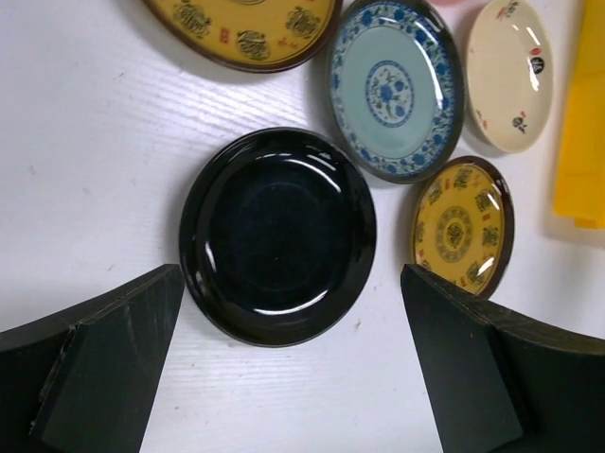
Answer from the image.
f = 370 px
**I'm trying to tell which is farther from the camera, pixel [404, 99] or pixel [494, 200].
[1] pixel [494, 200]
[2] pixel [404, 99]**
[1] pixel [494, 200]

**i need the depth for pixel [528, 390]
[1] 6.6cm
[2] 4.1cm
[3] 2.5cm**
[1] 6.6cm

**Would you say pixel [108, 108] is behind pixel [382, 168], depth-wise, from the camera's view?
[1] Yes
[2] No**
[2] No

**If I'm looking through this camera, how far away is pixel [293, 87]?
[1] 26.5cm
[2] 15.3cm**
[1] 26.5cm

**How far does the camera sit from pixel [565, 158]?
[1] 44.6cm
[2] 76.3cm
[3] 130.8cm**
[1] 44.6cm

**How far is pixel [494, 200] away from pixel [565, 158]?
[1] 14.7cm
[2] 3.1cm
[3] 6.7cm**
[1] 14.7cm

